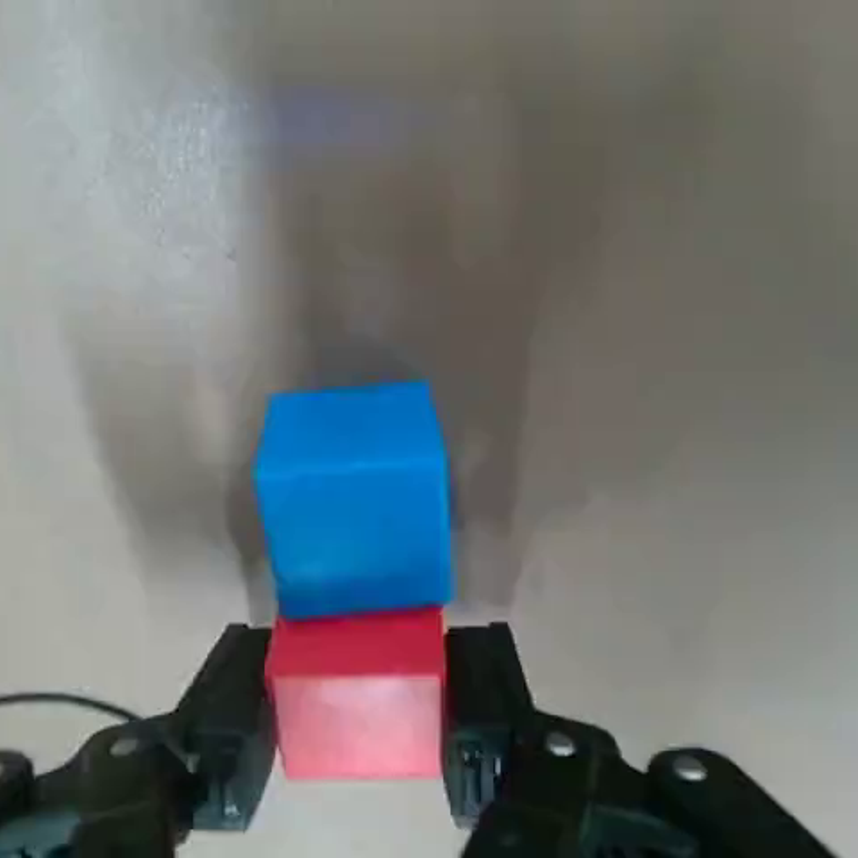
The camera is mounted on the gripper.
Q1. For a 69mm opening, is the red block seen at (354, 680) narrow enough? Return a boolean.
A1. true

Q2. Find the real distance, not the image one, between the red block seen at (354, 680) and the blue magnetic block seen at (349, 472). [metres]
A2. 0.036m

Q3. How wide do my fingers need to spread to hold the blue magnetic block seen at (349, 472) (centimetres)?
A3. 3.3cm

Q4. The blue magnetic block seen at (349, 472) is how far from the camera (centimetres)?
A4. 12.1cm

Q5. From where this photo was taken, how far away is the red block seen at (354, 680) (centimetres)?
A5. 11.9cm

